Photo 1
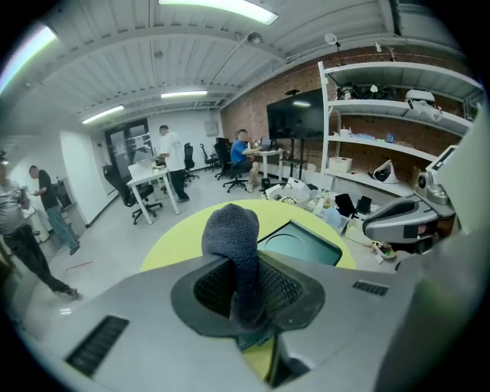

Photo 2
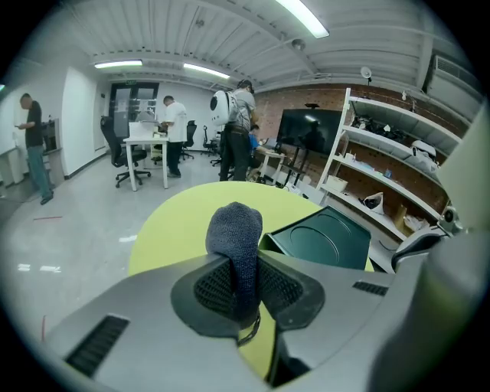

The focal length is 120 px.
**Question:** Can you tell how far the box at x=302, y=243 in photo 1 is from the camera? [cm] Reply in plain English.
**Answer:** The box at x=302, y=243 in photo 1 sits about 21.4 centimetres away.

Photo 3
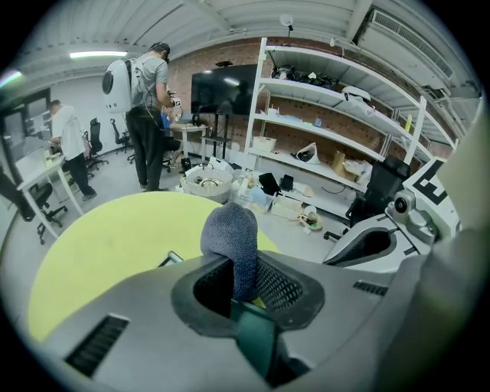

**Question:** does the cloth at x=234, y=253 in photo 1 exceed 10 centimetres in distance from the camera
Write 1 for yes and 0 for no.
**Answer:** 0

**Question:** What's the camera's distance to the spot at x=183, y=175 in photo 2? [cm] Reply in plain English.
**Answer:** The spot at x=183, y=175 in photo 2 sits about 232.4 centimetres away.

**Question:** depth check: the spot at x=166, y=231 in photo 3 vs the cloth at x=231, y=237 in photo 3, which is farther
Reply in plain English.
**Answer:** The spot at x=166, y=231 in photo 3, by depth.

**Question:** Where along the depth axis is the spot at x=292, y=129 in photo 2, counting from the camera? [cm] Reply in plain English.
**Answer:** That's 202.8 centimetres.

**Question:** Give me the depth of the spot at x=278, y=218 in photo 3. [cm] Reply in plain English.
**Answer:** Estimated at 139.9 centimetres.

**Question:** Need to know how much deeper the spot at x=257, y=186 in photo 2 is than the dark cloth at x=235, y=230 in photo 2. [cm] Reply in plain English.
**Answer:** I'd say 42.9 centimetres.

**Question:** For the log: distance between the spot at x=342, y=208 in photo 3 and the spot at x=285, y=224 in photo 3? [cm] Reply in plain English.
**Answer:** Roughly 103.4 centimetres in a straight line.

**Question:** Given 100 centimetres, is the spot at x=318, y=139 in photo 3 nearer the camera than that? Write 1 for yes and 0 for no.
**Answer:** 0

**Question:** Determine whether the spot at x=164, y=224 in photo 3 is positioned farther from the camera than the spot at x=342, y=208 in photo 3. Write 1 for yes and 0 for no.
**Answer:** 0

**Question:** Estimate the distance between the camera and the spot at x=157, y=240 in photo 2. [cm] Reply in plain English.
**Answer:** Somewhere near 18.4 centimetres.

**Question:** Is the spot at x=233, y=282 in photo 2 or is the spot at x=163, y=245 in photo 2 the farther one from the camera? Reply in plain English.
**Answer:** I'd go with the spot at x=163, y=245 in photo 2.

